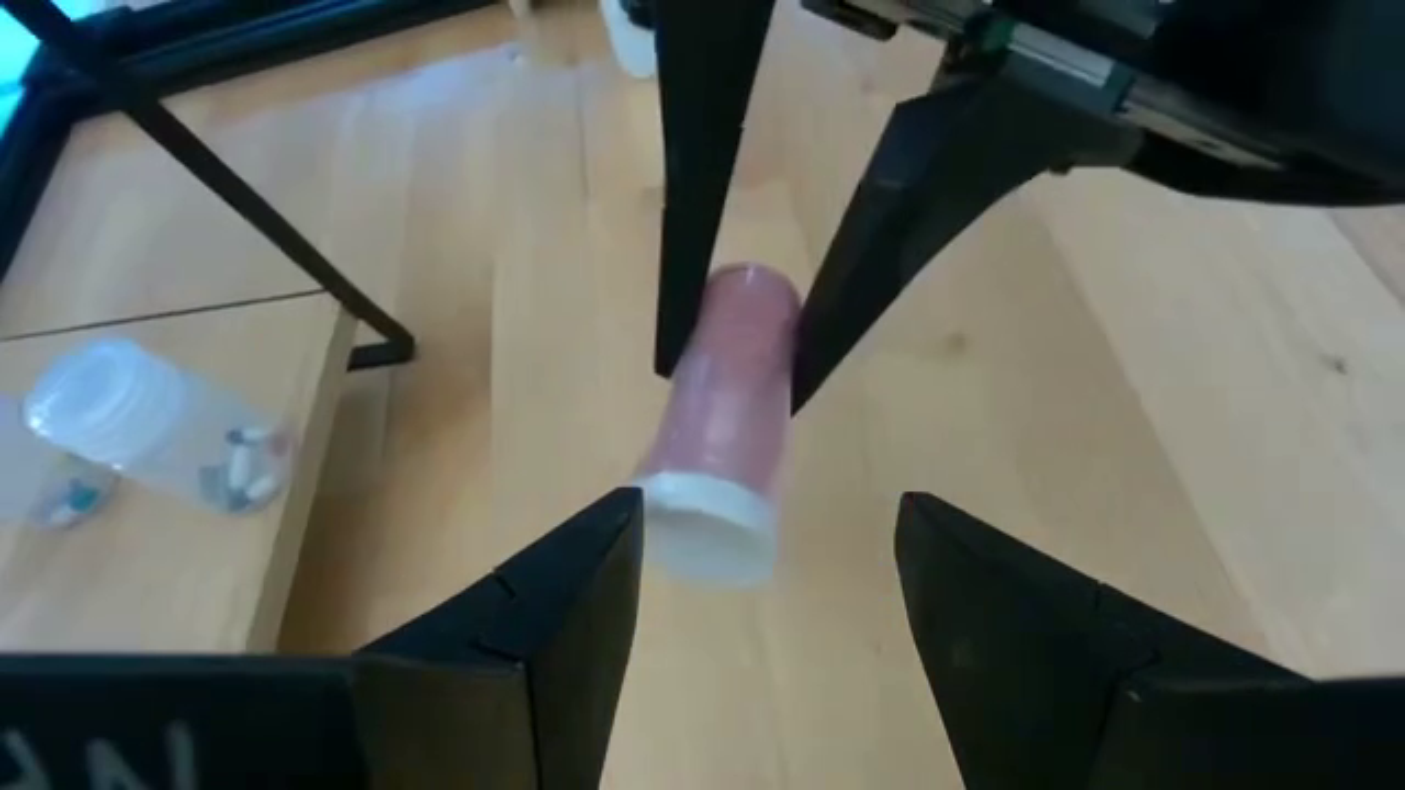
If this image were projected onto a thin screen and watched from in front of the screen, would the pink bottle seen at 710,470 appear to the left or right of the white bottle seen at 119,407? Right.
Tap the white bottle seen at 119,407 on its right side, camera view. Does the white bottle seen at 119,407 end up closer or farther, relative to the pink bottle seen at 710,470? Farther.
